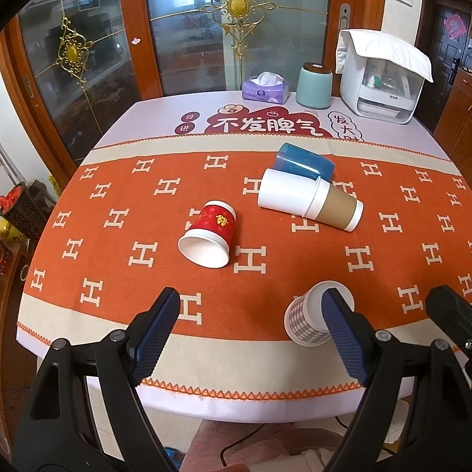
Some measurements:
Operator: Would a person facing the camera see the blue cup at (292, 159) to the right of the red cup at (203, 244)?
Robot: No.
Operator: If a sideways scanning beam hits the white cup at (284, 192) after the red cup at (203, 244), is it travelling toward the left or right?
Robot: Right.
